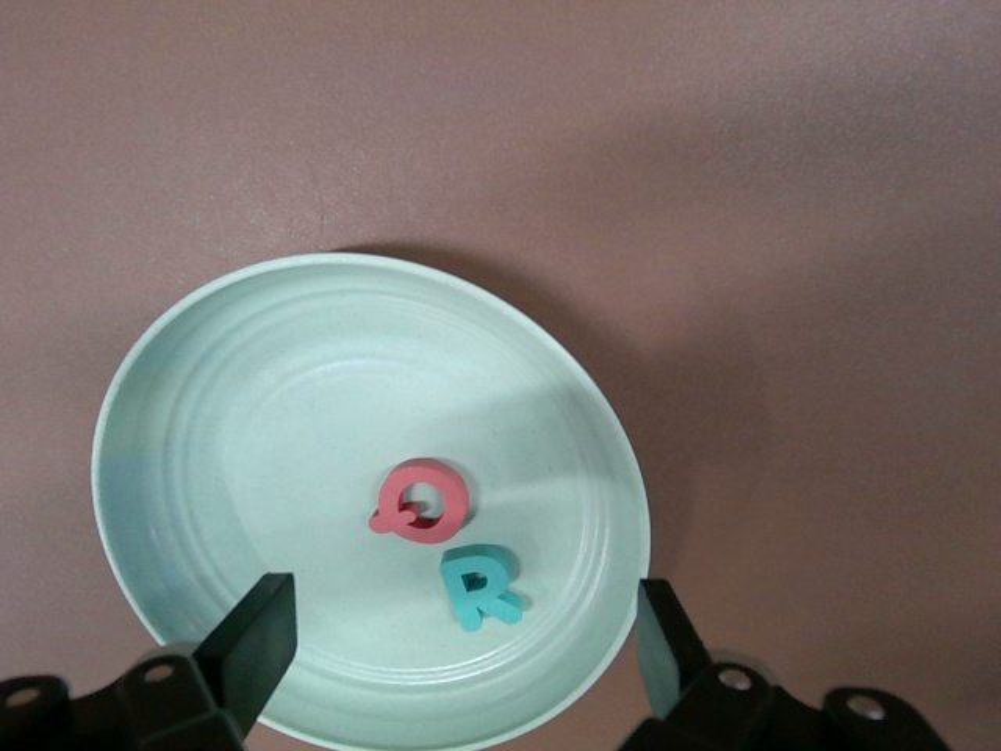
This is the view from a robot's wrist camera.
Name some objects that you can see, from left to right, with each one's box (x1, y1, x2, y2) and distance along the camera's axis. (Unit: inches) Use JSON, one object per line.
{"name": "light green plate", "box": [92, 253, 649, 749], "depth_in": 9.0}
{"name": "teal letter R", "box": [440, 544, 524, 632], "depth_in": 9.4}

